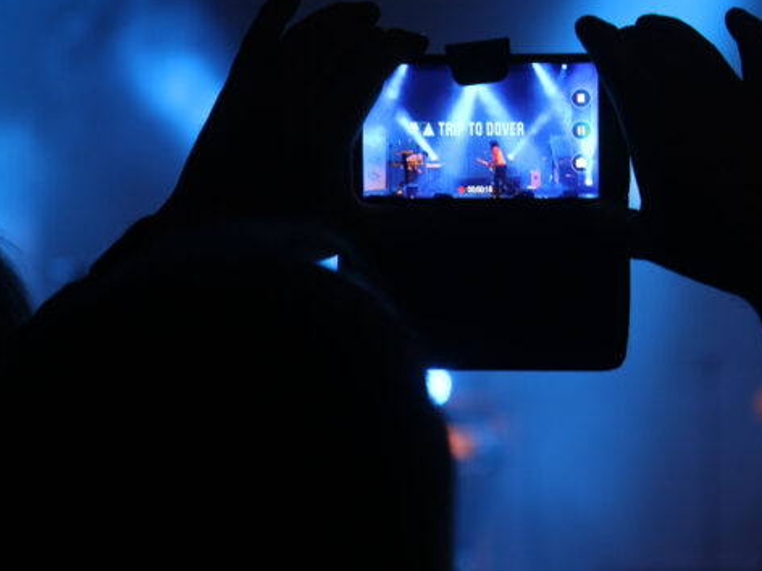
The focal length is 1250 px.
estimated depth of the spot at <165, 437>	10.9 inches.
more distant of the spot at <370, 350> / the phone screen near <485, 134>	The phone screen near <485, 134>.
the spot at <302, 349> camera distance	11.1 inches.
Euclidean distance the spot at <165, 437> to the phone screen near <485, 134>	14.9 inches.
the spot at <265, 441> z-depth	10.9 inches.
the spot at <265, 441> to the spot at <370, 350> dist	1.2 inches.
